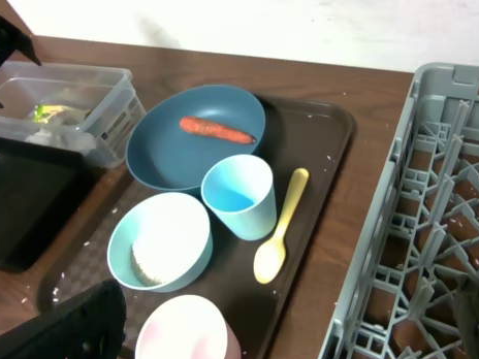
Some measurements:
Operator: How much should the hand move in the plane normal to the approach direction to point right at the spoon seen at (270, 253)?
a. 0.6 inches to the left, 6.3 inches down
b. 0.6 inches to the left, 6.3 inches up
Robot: a. 0.6 inches to the left, 6.3 inches down
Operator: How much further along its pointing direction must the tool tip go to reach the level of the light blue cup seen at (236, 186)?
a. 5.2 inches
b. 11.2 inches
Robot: b. 11.2 inches
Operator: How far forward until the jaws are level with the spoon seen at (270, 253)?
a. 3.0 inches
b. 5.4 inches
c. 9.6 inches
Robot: c. 9.6 inches
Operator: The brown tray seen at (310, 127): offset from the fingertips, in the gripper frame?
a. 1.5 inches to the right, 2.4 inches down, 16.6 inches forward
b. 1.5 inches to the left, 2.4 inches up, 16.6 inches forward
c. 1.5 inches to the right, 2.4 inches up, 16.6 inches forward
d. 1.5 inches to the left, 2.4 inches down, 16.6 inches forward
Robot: a. 1.5 inches to the right, 2.4 inches down, 16.6 inches forward
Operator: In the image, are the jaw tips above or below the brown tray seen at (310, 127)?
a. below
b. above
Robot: a. below
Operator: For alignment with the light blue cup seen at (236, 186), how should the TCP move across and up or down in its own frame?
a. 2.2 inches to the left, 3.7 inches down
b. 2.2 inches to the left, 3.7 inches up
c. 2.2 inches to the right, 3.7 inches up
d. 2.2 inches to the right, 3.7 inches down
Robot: a. 2.2 inches to the left, 3.7 inches down
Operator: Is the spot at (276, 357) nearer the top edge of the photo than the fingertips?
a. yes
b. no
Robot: b. no
